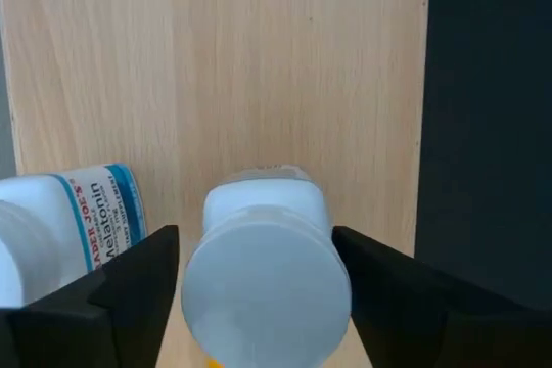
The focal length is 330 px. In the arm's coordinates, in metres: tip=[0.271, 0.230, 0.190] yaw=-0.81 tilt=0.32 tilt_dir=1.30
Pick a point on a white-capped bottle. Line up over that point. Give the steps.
White-capped bottle: at (266, 271)
Spot straight below the gripper: (258, 244)
Offset right in the image ~ 0.005 m
Offset up in the image ~ 0.004 m
Image right, in the arm's axes = (cos(yaw), sin(yaw)) = (cos(-0.81), sin(-0.81)) = (0.689, -0.724)
Image up, in the arm's axes = (-sin(yaw), cos(yaw)) = (0.724, 0.689)
Move = offset right * image right + offset up * image up = 0.005 * (0.689, -0.724) + 0.004 * (0.724, 0.689) = (0.006, -0.001) m
Goal = tip + move = (0.271, 0.230) + (0.006, -0.001) = (0.277, 0.229) m
Length of the move = sqrt(0.006**2 + (-0.001)**2) = 0.006 m
Lined up before moving (within 0.02 m)? 0.006 < 0.02, so yes
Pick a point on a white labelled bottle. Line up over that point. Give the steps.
White labelled bottle: at (20, 235)
Spot straight below the gripper: (258, 244)
Offset right in the image ~ -0.061 m
Offset up in the image ~ 0.007 m
Image right, in the arm's axes = (cos(yaw), sin(yaw)) = (cos(-0.81), sin(-0.81)) = (0.689, -0.724)
Image up, in the arm's axes = (-sin(yaw), cos(yaw)) = (0.724, 0.689)
Move = offset right * image right + offset up * image up = -0.061 * (0.689, -0.724) + 0.007 * (0.724, 0.689) = (-0.037, 0.049) m
Goal = tip + move = (0.271, 0.230) + (-0.037, 0.049) = (0.234, 0.279) m
Length of the move = sqrt((-0.037)**2 + 0.049**2) = 0.061 m
Lined up before moving (within 0.02 m)? 0.061 >= 0.02, so no
